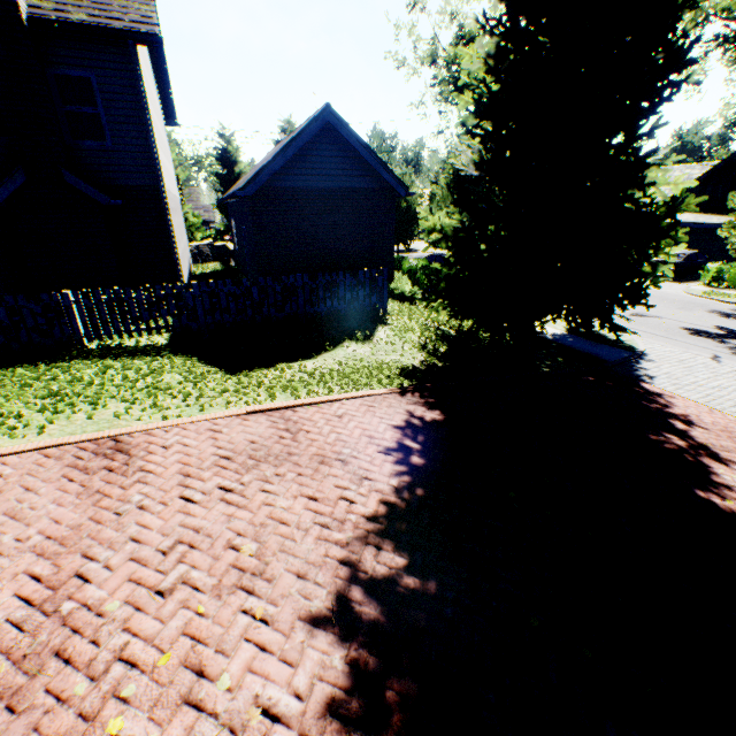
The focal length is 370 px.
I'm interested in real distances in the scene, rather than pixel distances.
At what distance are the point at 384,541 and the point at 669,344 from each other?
43.6ft

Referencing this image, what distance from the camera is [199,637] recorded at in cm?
297

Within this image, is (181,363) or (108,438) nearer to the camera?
(108,438)

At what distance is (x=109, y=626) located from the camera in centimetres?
304

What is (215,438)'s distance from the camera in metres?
5.64

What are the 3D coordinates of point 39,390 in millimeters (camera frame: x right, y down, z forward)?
(-5987, 409, 6711)

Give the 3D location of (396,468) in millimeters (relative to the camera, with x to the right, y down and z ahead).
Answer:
(401, 1433, 5242)

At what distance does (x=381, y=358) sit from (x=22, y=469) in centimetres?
713

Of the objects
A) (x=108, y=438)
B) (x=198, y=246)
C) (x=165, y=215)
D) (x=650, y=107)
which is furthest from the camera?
(x=198, y=246)

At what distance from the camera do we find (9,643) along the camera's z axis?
289 centimetres

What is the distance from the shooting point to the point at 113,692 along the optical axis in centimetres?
262

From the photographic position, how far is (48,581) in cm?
339

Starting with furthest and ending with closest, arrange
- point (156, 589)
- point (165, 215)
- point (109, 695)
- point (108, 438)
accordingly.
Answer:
point (165, 215) > point (108, 438) > point (156, 589) > point (109, 695)

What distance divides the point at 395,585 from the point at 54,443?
204 inches

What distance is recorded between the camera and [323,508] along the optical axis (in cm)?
441

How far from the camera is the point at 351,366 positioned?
9000mm

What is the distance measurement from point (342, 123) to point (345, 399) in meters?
9.22

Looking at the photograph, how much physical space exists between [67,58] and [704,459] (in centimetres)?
1626

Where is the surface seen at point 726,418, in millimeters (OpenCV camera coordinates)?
(7810, 1091, 8023)

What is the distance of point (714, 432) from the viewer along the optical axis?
7.27 metres

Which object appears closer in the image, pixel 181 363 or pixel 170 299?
pixel 181 363

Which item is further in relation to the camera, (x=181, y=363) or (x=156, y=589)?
(x=181, y=363)

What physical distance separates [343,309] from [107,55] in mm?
8663
